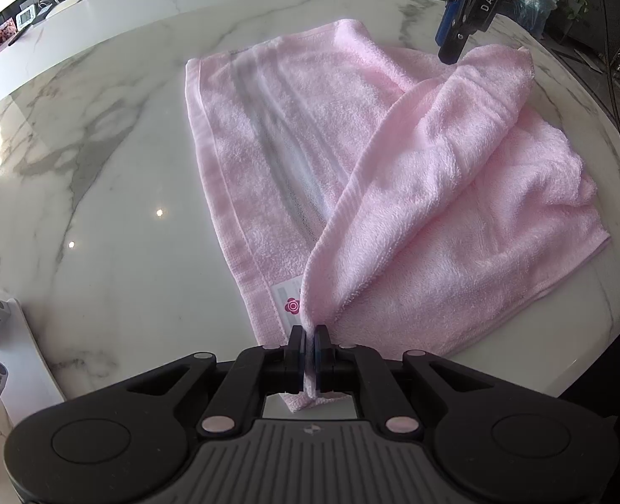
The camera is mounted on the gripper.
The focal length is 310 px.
[INFO] viewer distance to point column 544, row 69: 349 mm
[INFO] distance from the pink towel at column 388, row 168 to the small white label at column 286, row 299: 110 mm
[INFO] the white marble worktop at column 95, row 198 camera range: 204 mm
[INFO] estimated 3D distance, point column 544, row 69 to point column 544, row 156: 321 mm
[INFO] lens-to-small white label at column 286, row 299 distance: 177 mm
